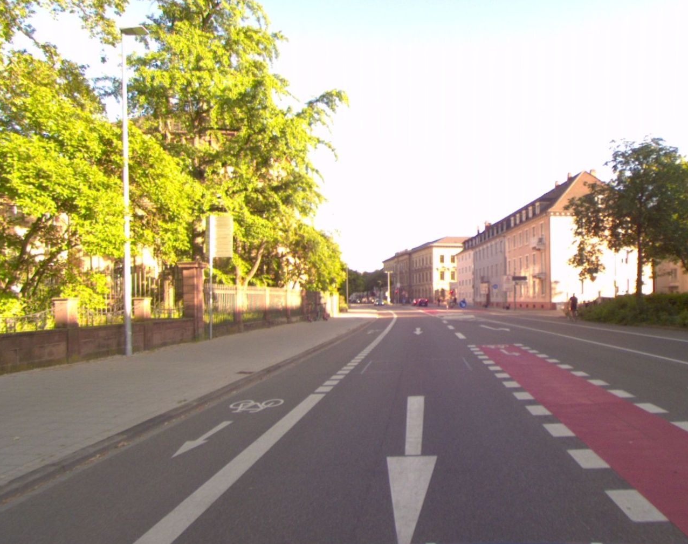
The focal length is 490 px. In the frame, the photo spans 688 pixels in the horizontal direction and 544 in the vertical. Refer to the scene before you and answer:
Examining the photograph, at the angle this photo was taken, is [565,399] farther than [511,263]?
No

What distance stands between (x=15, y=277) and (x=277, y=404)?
10.4m

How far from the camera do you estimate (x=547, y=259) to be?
54.3m

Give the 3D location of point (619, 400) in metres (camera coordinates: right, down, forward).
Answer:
(4.28, 1.97, 6.86)

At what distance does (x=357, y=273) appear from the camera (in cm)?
7784

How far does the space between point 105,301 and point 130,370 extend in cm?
787

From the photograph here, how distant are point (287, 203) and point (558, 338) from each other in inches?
628

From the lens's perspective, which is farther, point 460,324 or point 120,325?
point 460,324

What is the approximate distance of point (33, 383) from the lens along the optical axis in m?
10.5

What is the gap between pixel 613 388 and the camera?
25.5 ft

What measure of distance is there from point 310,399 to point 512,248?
215 feet

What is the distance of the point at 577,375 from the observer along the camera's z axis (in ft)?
30.1

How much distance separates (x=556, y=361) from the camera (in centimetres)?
1122

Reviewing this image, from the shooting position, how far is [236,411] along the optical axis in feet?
26.1

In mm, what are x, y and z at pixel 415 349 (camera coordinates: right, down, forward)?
(2398, 2502, 15522)

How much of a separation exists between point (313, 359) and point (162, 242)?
633cm

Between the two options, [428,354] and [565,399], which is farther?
[428,354]

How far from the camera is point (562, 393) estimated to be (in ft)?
24.8

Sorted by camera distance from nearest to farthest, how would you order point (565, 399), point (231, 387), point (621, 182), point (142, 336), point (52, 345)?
point (565, 399) → point (231, 387) → point (52, 345) → point (142, 336) → point (621, 182)

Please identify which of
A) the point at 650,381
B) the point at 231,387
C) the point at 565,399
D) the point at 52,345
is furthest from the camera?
the point at 52,345

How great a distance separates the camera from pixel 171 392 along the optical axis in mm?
9340

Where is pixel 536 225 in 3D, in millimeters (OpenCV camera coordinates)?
(24265, -5807, 58163)

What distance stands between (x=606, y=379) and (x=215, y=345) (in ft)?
43.0
